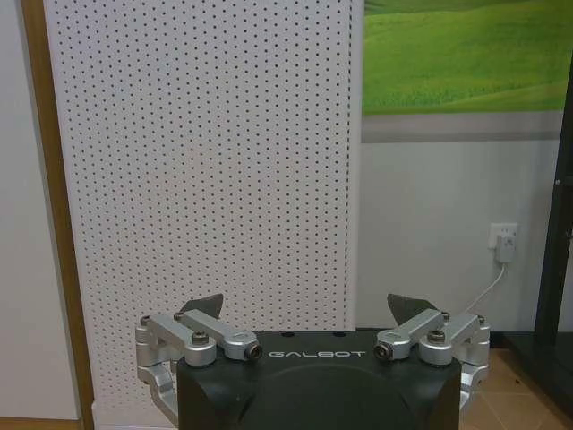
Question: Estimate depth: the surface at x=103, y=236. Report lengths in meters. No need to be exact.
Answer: It's 0.67 m away.

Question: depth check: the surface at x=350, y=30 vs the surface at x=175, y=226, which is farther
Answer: The surface at x=175, y=226 is farther.

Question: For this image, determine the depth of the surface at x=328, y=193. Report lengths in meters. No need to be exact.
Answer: 0.62 m from the camera.

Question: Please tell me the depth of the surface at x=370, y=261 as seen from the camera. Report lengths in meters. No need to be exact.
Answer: It's roughly 1.18 m from the lens.

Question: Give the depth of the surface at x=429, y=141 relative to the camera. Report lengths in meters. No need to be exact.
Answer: It's about 1.09 m away.

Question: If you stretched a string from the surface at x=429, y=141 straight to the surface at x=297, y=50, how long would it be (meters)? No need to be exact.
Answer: About 0.66 m, straight-line.

